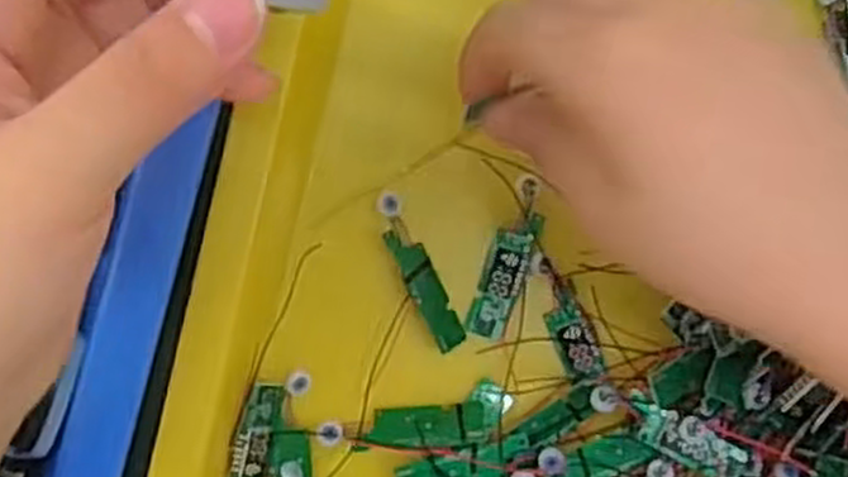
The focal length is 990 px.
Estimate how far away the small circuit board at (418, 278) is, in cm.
30.7
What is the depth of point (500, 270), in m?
0.309
